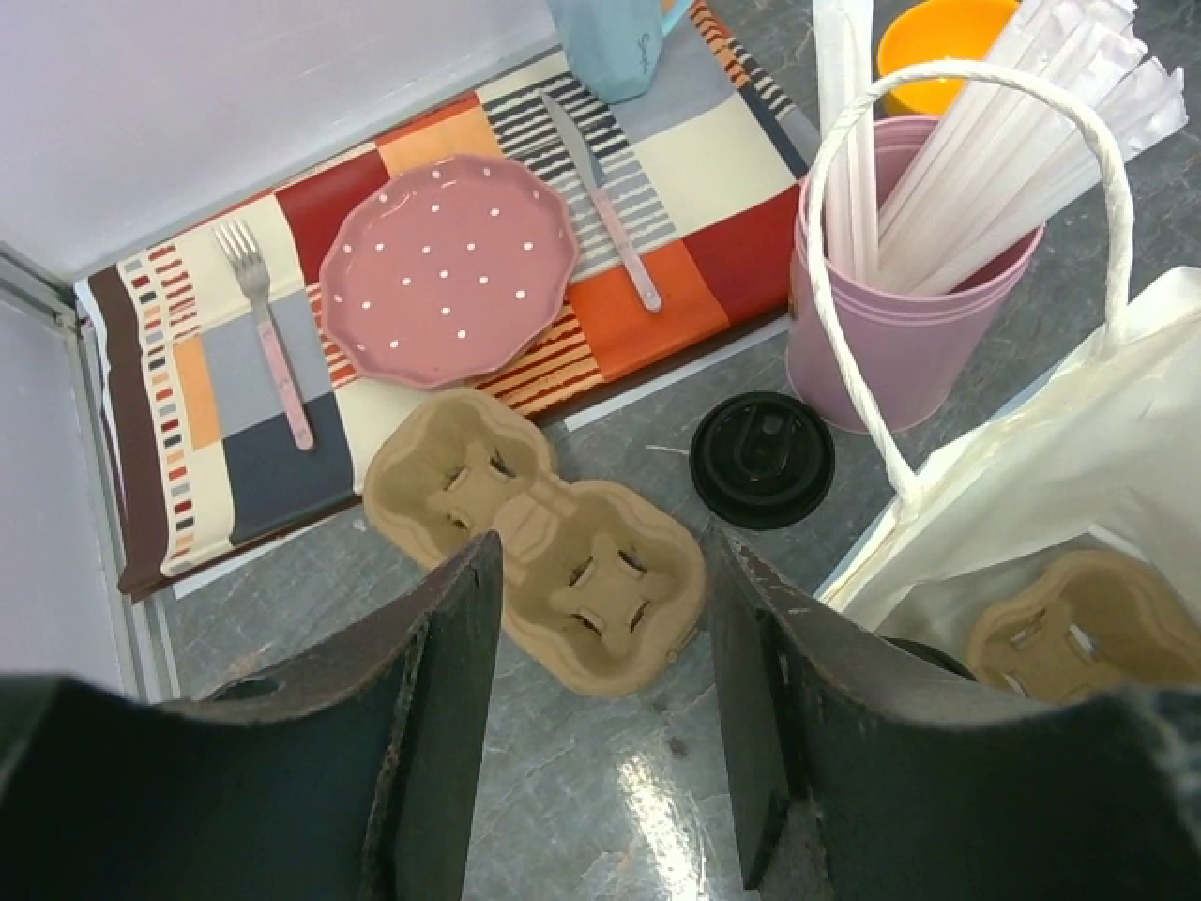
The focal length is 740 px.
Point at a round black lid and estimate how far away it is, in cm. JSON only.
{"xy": [760, 460], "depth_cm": 44.7}
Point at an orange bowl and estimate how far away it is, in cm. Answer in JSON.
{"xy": [941, 29], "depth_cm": 50.5}
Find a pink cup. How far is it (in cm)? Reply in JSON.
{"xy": [911, 342], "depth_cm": 35.1}
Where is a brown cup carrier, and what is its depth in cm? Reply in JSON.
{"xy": [603, 571], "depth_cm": 44.2}
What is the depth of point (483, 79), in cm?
62.1
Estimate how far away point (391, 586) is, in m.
0.479
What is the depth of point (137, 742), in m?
0.042
